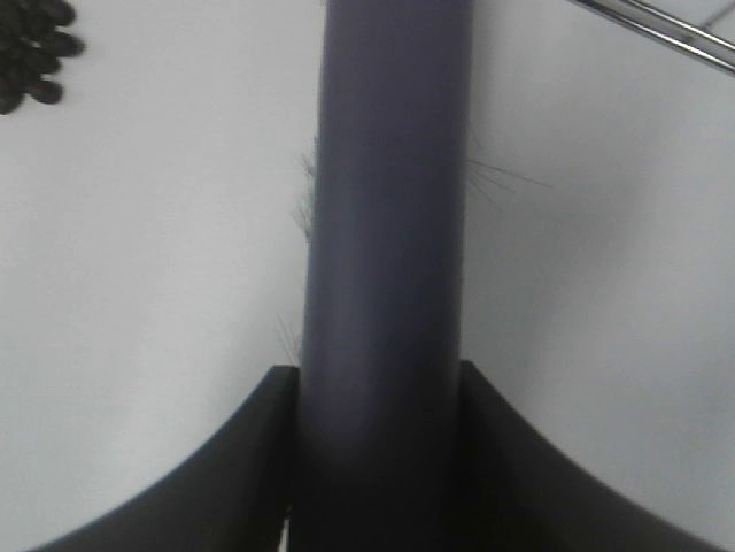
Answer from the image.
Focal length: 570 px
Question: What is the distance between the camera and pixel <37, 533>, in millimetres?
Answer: 172 millimetres

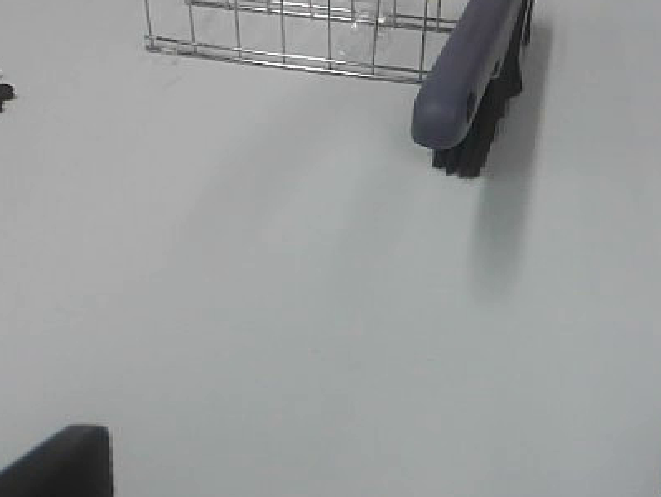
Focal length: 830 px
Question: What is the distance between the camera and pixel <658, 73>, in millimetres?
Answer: 643 millimetres

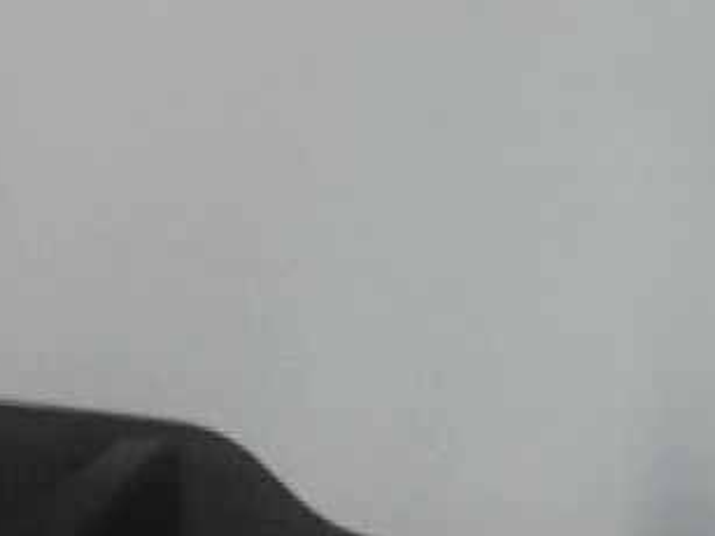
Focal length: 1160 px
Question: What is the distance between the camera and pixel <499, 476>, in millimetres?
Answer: 310 millimetres

